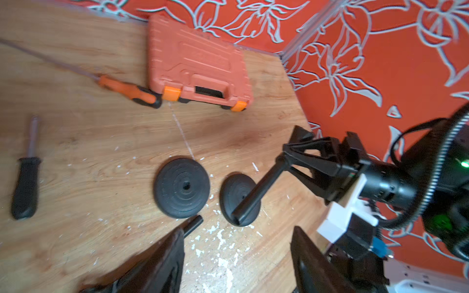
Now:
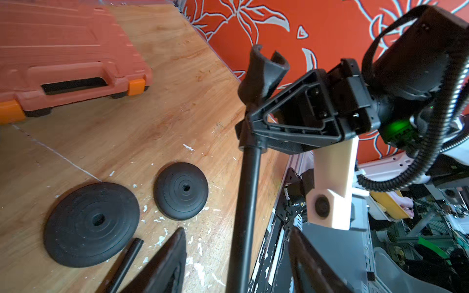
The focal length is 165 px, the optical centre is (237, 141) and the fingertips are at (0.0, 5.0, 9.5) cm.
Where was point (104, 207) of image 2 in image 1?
[192, 179]
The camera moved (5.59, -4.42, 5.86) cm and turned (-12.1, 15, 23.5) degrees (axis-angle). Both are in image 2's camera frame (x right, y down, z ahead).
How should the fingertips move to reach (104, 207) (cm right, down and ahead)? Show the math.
In image 1: (192, 179)
Lens distortion: small
With the camera's turn undone = (192, 179) rotated by (12.1, -15, -23.5) degrees = (159, 171)
Parallax in x = 159 - 104 = 55 px
Pixels from centre = 159 - 237 = -78 px
Depth = (focal length × move right - pixels from centre × move ahead) / parallax = (165 × 5.59 - (-78) × 5.86) / 55 = (922.35 - (-457.08)) / 55 = 1379.43 / 55 = 25.1 cm
Right of the camera ≈ -20.3 cm
Down from the camera ≈ 9.4 cm
From the fingertips = (right, down, depth) - fingertips = (-20.3, 9.4, 25.1) - (0.0, 5.0, 9.5) = (-20.3, 4.4, 15.6) cm
Between the fingers? no
